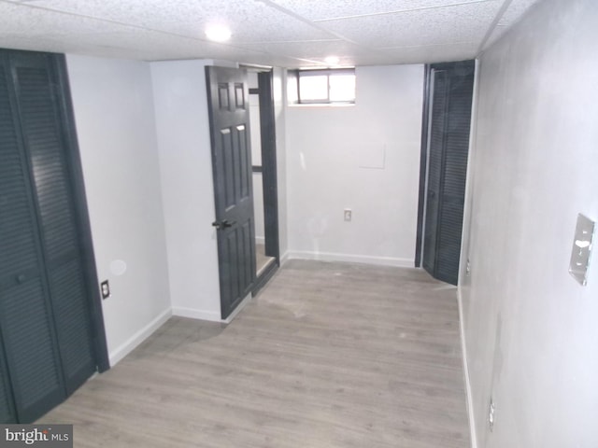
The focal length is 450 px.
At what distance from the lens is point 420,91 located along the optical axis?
15.2ft

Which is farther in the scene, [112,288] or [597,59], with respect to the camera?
[112,288]

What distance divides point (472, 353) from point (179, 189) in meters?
2.57

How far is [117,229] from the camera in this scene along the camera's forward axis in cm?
330

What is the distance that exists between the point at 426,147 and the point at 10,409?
13.7 feet

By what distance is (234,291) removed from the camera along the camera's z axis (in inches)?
158

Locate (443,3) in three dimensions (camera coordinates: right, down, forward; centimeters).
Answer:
(43, -66, 133)

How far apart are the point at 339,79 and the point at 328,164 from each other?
3.14 ft

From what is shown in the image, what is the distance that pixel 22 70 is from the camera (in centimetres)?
251

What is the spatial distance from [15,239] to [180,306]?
175 cm

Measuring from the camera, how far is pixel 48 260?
2.76 meters

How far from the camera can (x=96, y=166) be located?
306 cm

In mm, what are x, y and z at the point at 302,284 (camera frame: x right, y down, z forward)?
(35, 645, 4785)

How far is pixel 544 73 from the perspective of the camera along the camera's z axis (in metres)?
1.44

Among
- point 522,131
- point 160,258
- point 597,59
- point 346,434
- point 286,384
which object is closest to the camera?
point 597,59

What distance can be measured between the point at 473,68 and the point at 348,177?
171cm

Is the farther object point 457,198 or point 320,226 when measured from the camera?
point 320,226

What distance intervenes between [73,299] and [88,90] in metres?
1.39

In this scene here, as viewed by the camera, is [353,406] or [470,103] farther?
[470,103]

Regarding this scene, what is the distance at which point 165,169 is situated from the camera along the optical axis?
3762mm

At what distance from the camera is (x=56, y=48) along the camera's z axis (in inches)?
94.8

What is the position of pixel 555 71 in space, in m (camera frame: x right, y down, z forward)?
(0.75, -0.45, 1.31)

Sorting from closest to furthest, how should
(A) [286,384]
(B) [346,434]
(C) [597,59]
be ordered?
(C) [597,59] → (B) [346,434] → (A) [286,384]
